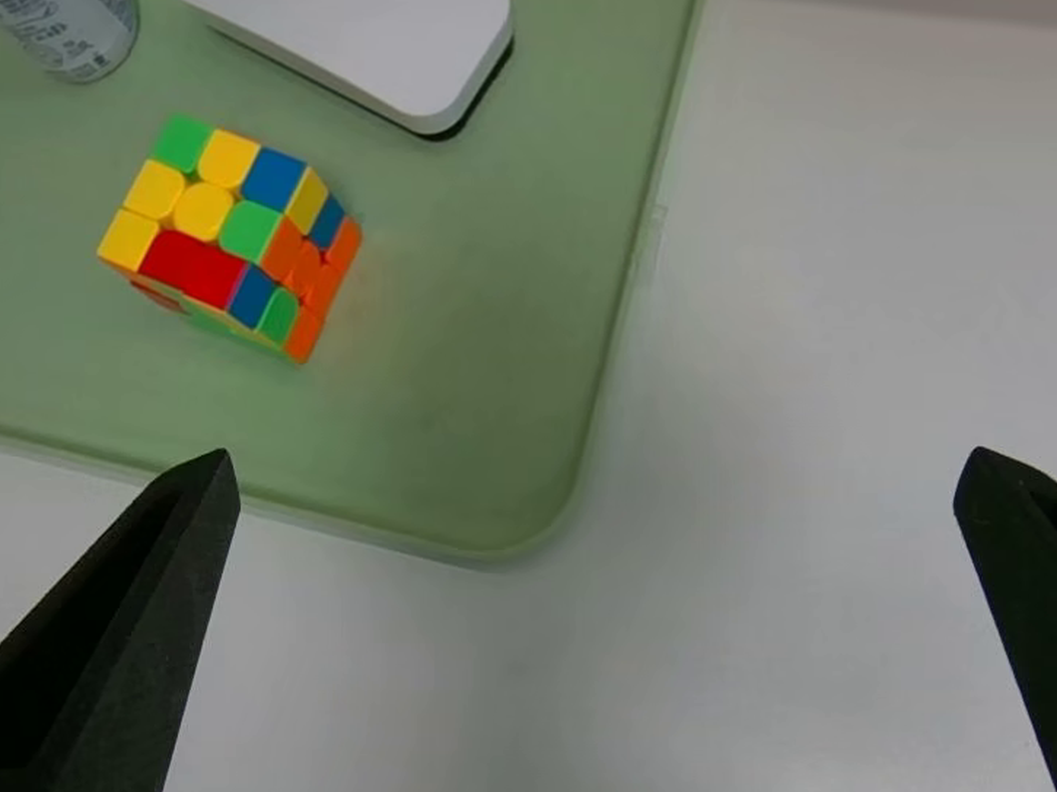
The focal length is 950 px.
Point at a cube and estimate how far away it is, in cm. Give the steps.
Pixel: (235, 235)
Edges: (128, 187), (341, 282)
Apparent span = sqrt((341 - 128)^2 + (282 - 187)^2) = 233 px
Physical span: about 7.6 cm
Depth = focal length * physical span / apparent span = 950 * 7.6 / 233 = 31.0 cm
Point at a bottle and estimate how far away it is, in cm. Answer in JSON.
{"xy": [86, 35], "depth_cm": 36.5}
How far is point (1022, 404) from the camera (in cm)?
30.2
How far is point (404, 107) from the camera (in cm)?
32.9
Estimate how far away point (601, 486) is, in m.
0.32
